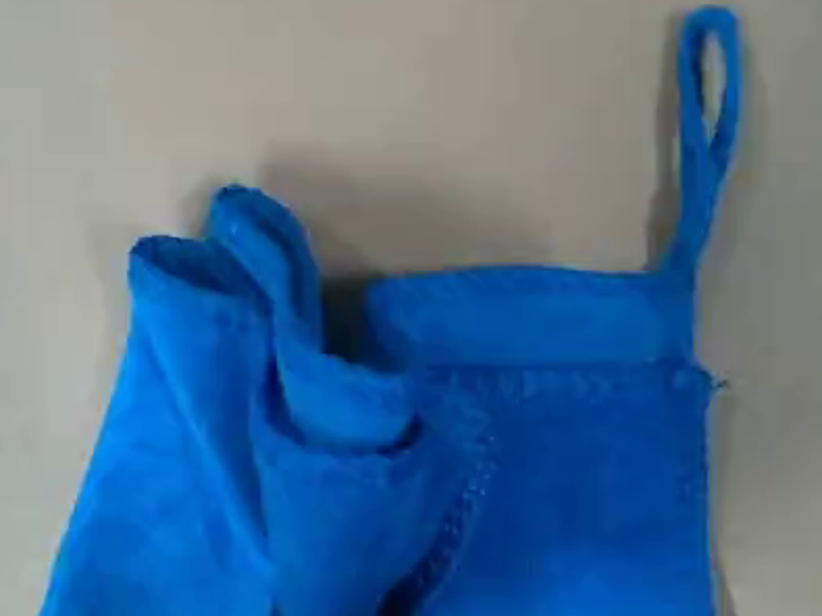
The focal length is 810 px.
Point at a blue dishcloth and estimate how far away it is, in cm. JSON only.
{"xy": [498, 467], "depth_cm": 14.8}
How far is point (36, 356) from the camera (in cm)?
16.6
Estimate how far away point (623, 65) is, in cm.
14.1
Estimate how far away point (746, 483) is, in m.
0.146
